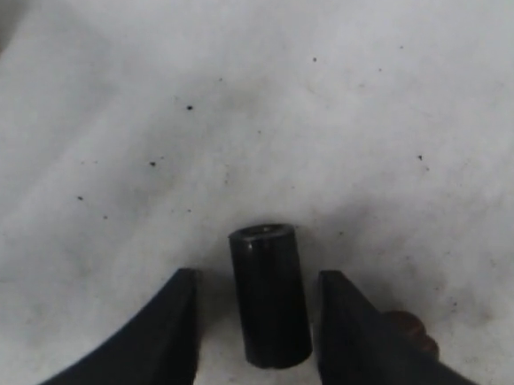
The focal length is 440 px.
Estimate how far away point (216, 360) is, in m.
0.128
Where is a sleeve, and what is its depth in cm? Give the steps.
Pixel: (270, 293)
Edge pixels: (260, 224), (282, 368)
Size in pixels = √((282 − 260)² + (368 − 224)²) = 146 px
Physical size ≈ 3.8 cm
Depth = focal length × physical size / size in pixels = 440 × 3.8 / 146 = 11.5 cm
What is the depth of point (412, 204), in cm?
13.3
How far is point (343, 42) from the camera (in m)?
0.128
